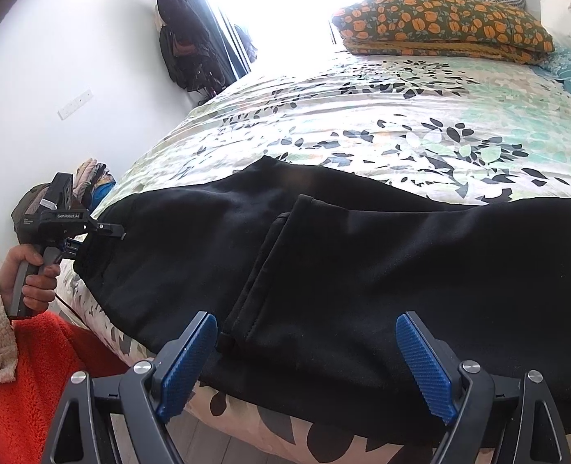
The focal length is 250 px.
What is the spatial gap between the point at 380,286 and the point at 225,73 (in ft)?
9.155

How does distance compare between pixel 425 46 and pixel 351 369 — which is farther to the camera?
pixel 425 46

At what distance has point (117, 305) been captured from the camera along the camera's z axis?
22.5 centimetres

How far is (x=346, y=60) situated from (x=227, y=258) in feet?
3.248

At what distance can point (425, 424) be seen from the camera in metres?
0.092

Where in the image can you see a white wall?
(74, 44)

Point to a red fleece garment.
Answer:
(33, 374)

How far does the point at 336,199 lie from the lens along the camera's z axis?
22.8cm

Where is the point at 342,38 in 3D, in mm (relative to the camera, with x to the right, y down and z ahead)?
(215, -811, 806)

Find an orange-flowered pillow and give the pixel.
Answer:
(444, 25)

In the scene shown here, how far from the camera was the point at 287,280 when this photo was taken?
0.619 feet

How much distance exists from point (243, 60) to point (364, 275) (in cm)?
311.7

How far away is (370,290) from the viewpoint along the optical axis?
0.163 meters

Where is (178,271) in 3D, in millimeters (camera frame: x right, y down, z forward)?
(-106, 37, 234)

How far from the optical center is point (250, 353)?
0.161 metres

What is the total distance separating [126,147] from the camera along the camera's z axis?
5.677 feet

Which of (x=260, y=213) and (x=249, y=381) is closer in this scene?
(x=249, y=381)

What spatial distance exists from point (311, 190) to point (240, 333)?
0.486ft

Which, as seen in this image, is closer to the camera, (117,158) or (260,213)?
(260,213)

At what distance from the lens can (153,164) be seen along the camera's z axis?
0.632 m

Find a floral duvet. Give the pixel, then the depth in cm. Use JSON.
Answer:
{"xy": [425, 127], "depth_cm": 31.5}
